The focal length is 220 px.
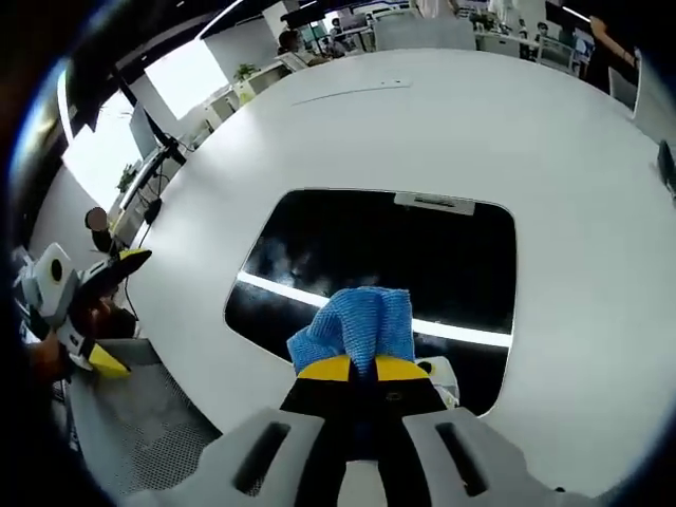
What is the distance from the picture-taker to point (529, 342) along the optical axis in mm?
105

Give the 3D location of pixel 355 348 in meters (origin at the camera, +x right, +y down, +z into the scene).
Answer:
(0.002, 0.043, 0.100)

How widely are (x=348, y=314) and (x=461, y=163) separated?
0.19m

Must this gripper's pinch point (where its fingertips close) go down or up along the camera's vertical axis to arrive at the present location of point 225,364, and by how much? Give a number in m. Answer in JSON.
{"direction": "down", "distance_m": 0.042}

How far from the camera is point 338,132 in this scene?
0.29 metres

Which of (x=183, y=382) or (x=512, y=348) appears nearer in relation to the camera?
(x=512, y=348)

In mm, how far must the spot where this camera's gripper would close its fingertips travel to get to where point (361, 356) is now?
31

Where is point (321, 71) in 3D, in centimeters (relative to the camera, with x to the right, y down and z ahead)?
(-12.1, -75.5, 65.8)

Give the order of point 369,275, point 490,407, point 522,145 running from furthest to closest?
point 522,145
point 369,275
point 490,407

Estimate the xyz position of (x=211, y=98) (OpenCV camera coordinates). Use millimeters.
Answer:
(-3005, -3422, 3131)

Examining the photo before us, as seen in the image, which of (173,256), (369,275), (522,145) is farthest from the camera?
(173,256)

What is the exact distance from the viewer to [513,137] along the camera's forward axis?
0.20m

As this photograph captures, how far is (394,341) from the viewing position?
0.11 meters

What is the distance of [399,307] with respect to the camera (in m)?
0.11

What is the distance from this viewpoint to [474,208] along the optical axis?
0.527 ft

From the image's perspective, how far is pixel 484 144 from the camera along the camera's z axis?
0.20m

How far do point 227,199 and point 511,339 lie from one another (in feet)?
1.23

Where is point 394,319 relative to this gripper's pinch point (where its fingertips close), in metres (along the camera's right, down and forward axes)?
(0.011, -0.023, -0.017)

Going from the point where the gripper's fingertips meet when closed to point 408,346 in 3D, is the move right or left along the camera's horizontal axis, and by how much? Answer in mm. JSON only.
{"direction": "right", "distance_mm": 19}

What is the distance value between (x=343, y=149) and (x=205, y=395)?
0.33 metres

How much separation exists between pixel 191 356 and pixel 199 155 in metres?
0.65

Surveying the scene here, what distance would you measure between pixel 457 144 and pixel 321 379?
10.34 inches

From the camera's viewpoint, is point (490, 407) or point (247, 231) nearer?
point (490, 407)

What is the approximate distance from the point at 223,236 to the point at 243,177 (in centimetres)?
11.9

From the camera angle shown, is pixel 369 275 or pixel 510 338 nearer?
pixel 510 338

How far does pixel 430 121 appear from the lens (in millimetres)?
250

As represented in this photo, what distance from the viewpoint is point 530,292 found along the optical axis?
0.393 ft
